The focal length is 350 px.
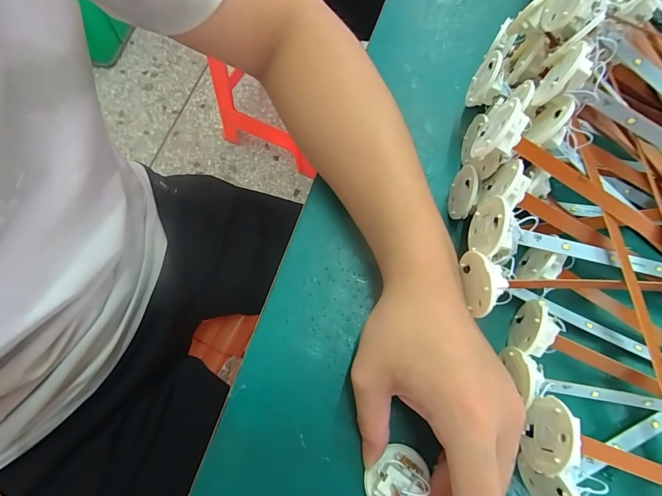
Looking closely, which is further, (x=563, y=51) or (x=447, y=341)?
(x=563, y=51)

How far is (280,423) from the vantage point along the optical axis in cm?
22.6

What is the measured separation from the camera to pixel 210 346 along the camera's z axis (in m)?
0.502

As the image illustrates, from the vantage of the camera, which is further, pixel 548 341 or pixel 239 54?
pixel 239 54

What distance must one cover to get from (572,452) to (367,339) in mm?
114

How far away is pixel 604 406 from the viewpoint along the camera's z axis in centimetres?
24.2

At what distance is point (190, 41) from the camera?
0.250m

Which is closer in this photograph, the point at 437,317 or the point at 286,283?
the point at 437,317

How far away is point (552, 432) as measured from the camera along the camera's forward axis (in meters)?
0.188

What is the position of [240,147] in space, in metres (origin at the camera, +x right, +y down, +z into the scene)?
(-0.301, -0.336, 1.182)

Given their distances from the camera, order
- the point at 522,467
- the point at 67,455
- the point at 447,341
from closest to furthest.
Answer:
the point at 447,341, the point at 522,467, the point at 67,455

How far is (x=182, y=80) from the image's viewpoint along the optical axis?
128.8 cm

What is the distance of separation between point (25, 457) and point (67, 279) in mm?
198

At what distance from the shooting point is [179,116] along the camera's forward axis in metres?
1.233

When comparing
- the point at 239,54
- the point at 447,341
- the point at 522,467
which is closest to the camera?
the point at 447,341

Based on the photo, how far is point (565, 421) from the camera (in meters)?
0.184

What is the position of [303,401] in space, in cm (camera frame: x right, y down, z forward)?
(-1.8, 10.0, 23.0)

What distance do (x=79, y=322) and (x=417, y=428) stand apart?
0.922 ft

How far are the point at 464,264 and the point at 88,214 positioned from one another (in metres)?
0.285

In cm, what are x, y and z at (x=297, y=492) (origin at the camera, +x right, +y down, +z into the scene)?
(-2.0, 14.6, 21.1)

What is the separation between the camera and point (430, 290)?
0.632ft

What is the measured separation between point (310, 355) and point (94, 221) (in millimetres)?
207

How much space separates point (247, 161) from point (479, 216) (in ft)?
3.432
